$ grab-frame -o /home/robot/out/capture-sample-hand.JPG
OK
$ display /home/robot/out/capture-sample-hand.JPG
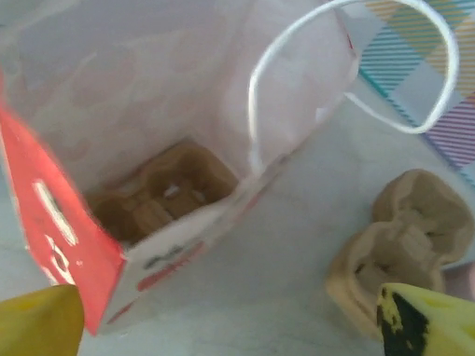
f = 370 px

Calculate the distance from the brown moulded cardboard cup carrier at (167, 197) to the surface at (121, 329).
14.2 cm
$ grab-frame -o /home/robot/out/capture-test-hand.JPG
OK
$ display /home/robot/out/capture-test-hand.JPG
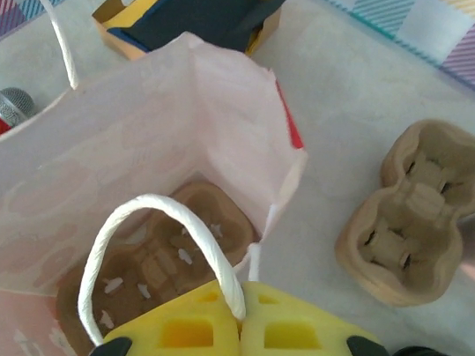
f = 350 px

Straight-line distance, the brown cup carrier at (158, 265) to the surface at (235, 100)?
20.6 cm
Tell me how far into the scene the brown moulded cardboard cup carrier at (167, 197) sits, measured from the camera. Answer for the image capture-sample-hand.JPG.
41.2 cm
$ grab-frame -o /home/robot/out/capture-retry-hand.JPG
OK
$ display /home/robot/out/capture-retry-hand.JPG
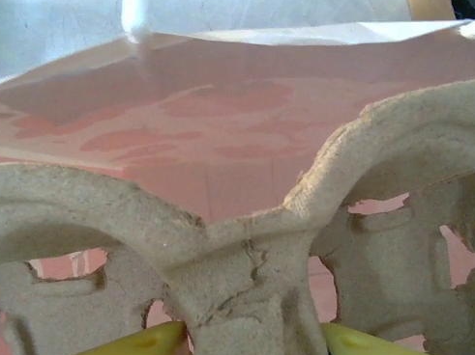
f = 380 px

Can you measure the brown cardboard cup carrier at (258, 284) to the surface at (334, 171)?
2.4 cm
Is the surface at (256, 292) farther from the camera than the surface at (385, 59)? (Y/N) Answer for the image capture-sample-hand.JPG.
N
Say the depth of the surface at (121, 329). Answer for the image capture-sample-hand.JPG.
36.0 cm
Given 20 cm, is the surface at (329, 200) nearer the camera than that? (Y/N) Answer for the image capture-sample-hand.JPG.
N
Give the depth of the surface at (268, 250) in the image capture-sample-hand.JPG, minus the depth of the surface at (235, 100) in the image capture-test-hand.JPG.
21.0 cm
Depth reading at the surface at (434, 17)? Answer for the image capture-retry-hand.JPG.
33.5 cm
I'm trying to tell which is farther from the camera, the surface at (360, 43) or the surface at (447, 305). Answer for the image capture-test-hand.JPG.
The surface at (360, 43)
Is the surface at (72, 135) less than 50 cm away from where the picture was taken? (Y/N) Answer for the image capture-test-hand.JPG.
Y
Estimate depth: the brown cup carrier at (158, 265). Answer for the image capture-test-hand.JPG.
36.0 cm
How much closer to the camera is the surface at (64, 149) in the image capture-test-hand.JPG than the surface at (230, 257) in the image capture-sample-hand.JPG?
21.9 cm
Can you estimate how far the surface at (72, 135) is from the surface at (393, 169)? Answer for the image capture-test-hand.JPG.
32.8 cm
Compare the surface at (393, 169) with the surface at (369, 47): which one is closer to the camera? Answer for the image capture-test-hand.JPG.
The surface at (393, 169)
